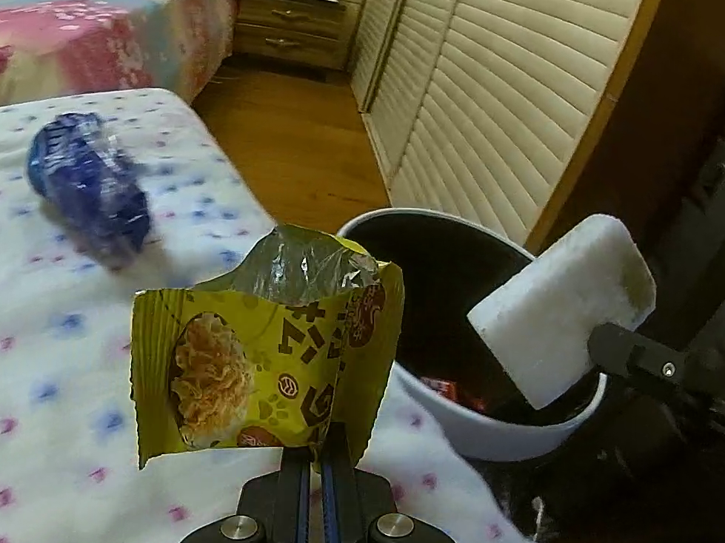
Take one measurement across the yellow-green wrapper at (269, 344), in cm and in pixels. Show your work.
Physical span ≈ 6.2 cm
Edges: (131, 348), (397, 341)
Span in the image = √((397 − 131)² + (348 − 341)²) = 266 px
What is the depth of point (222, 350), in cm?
9.7
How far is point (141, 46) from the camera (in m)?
0.709
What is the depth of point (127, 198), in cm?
18.8
